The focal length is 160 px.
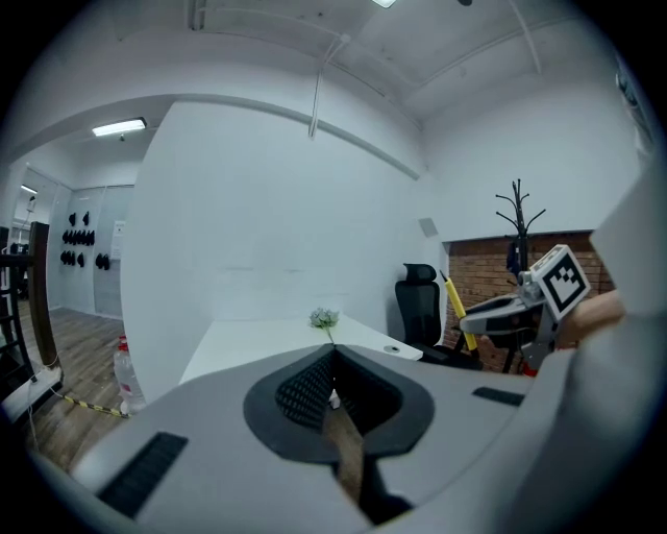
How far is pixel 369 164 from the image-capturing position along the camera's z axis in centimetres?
122.2

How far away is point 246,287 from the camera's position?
0.783 m

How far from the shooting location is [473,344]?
19.1 centimetres

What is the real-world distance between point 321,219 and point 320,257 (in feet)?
0.810

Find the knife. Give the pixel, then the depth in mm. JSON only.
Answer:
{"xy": [460, 312], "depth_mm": 207}

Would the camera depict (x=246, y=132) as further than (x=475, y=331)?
Yes

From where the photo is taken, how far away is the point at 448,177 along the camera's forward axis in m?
1.394

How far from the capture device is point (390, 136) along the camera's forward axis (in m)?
1.310

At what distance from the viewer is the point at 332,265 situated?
40.83 inches

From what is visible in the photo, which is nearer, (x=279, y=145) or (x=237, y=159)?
(x=237, y=159)

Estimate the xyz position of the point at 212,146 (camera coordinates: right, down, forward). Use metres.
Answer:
(-0.723, -0.712, 0.655)

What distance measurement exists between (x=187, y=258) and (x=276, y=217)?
53.6cm

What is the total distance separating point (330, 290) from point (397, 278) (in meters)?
0.677

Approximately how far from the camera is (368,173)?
1.210m

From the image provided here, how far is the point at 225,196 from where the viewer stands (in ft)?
2.370

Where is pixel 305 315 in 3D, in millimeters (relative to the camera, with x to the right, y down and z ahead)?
(-176, 304, 943)

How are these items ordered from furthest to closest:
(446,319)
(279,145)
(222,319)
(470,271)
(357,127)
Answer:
(446,319) > (470,271) > (357,127) > (279,145) > (222,319)

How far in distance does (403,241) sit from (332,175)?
866 millimetres
